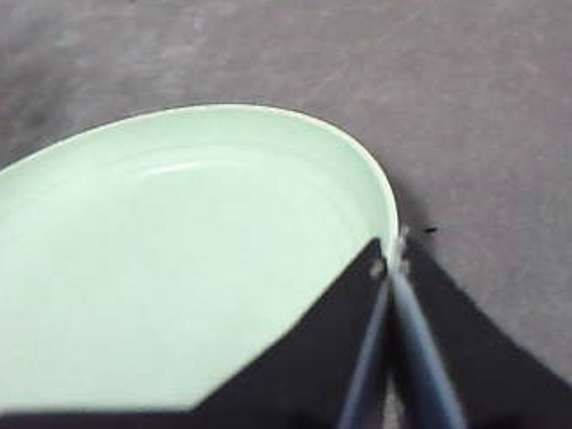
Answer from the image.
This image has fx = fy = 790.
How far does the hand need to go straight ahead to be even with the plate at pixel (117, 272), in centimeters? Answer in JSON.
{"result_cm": 15.4}
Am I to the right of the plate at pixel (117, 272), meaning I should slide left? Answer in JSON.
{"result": true}
